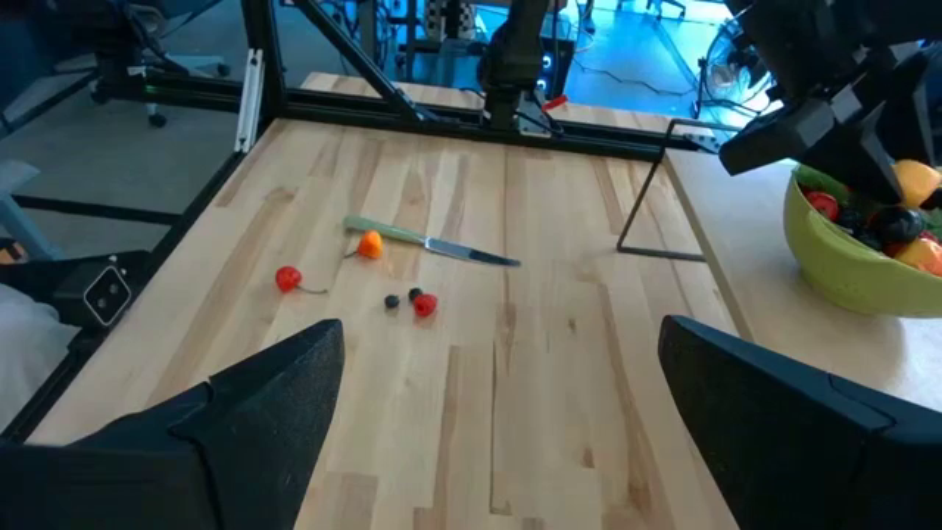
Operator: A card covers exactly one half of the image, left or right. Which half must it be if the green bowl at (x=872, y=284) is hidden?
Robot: right
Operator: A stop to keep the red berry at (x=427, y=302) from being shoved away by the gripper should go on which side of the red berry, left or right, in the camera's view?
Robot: left
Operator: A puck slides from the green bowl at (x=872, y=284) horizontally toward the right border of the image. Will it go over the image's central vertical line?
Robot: no
